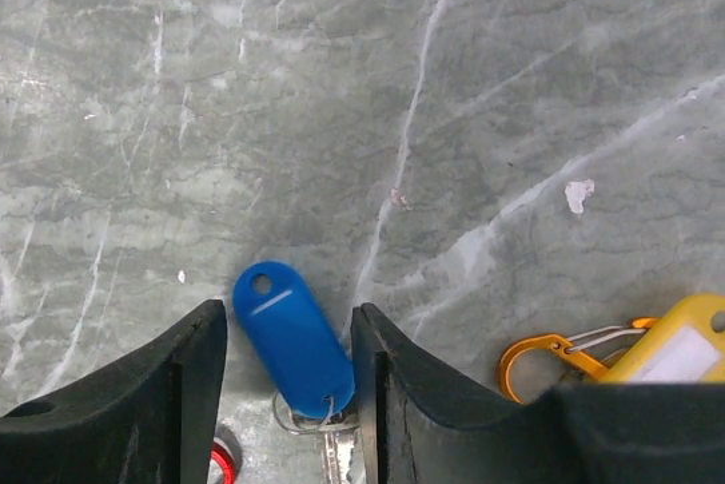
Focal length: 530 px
**Is the yellow tag at (682,349) or the blue tag at (282,320) nearer my end effector?**
The blue tag.

